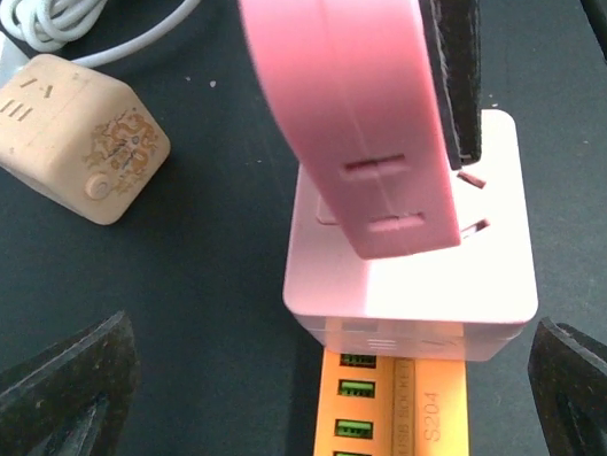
[request] So in this shot, is the beige cube adapter located at (72, 138) right or left of the pink plug adapter located at (342, 86)?
[reply] Left
[request] Would moving right or moving left take the gripper away from the orange power strip located at (394, 408)?
[reply] Left
[request] If the robot picked up the pale pink cube socket located at (422, 283), which horizontal direction would it need to carry it to reach the beige cube adapter located at (72, 138)?
[reply] Left
[request] So the gripper's too far from the pink plug adapter located at (342, 86) — which way should it move in the image, up or down?
[reply] Up
[request] If someone dragged the beige cube adapter located at (72, 138) to the pink plug adapter located at (342, 86), would that drag bring the object closer to the camera or farther from it?
[reply] Closer
[request] does moving the beige cube adapter located at (72, 138) to the pale pink cube socket located at (422, 283) mean bringing it closer to the camera or farther from the camera?
[reply] Closer
[request] To place the pale pink cube socket located at (422, 283) at the orange power strip located at (394, 408), would a person move it down or up in the picture?
[reply] Down
[request] Quick question: up or down in the image to get the gripper away from the beige cube adapter located at (72, 138)?
[reply] Down
